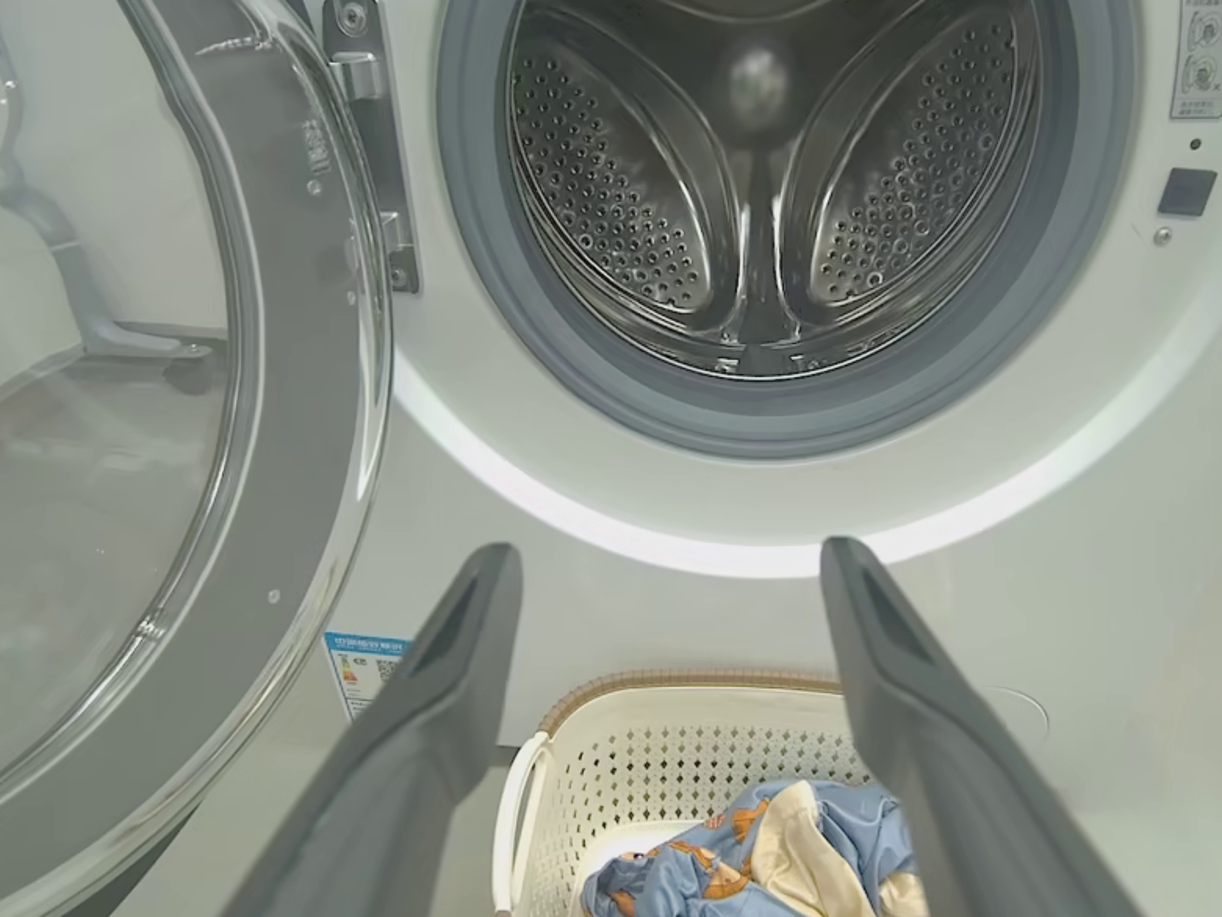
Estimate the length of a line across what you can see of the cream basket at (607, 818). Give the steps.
True size ≈ 21.8 cm
Edge pixels: (493, 908), (796, 673)
Size in pixels = √((796 - 493)² + (908 - 673)²) = 383 px
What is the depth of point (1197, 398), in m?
0.379
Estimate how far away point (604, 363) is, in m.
0.421
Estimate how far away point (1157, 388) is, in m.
0.385
